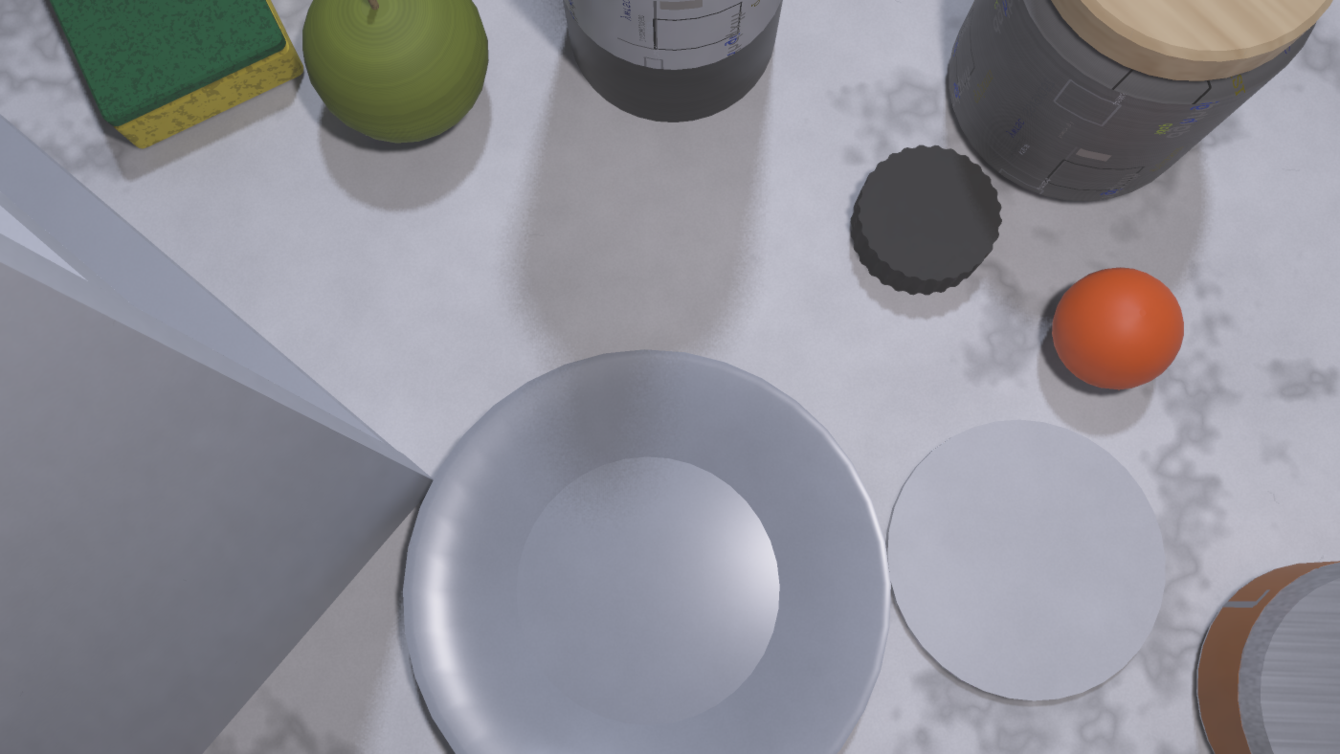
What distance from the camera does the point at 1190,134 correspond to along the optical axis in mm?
330

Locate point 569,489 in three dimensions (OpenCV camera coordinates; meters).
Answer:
(-0.033, 0.037, 0.361)

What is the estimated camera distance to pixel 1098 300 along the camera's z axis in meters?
0.342

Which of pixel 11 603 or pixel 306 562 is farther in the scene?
pixel 306 562

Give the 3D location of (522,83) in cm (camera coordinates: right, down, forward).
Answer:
(-5.4, -10.6, 39.5)

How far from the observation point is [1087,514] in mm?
359

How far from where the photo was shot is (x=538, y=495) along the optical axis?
0.359 metres

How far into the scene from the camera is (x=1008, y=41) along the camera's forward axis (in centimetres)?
32.9

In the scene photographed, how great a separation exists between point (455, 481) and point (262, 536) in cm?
9.2

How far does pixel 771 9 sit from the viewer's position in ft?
1.144

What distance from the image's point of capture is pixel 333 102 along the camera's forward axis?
354mm

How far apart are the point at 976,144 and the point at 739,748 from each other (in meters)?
0.218

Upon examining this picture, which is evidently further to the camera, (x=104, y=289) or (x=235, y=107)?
(x=235, y=107)

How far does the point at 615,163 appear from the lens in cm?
38.9

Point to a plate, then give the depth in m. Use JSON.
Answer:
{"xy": [647, 569], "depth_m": 0.356}

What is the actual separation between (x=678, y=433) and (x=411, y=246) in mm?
116

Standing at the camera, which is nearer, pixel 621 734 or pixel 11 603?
pixel 11 603

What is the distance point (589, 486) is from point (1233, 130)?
262 millimetres

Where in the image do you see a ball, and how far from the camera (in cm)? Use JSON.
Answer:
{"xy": [1118, 328], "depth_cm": 33.7}
